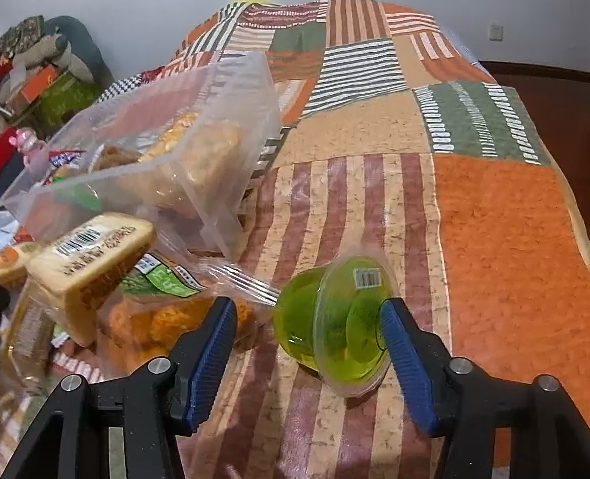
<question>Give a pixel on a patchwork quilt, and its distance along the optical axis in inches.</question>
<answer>(494, 218), 6.2 inches</answer>
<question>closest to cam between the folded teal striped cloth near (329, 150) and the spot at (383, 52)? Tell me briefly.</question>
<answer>I can't tell, because I don't see any folded teal striped cloth.</answer>
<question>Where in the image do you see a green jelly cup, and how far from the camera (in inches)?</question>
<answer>(342, 324), 4.2 inches</answer>
